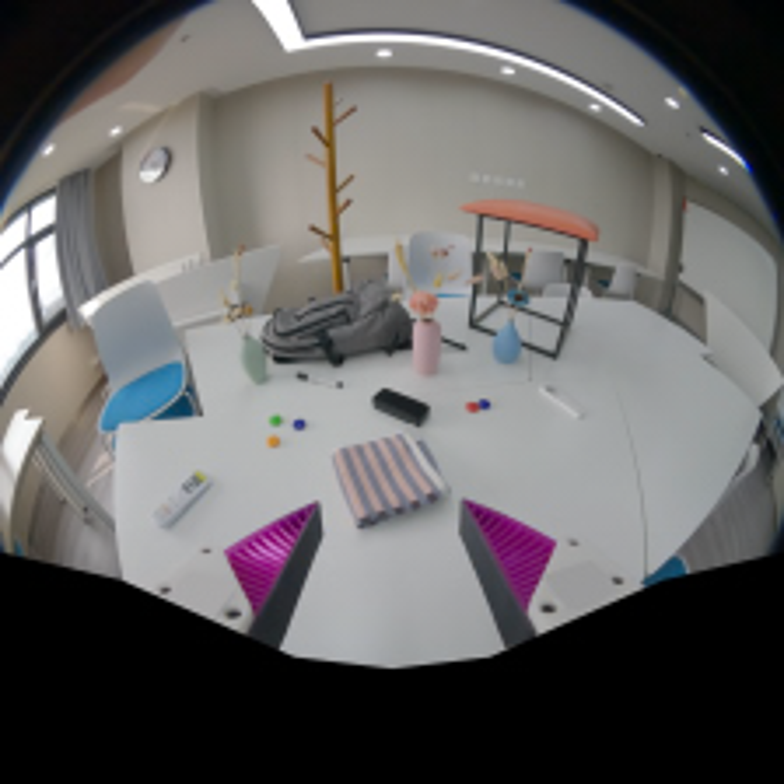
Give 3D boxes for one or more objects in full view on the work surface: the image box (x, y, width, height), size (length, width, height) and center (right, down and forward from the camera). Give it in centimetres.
- white remote control: [154, 472, 56, 56], [15.6, 5.1, 2.7], [-42.7, 22.6, 48.5] cm

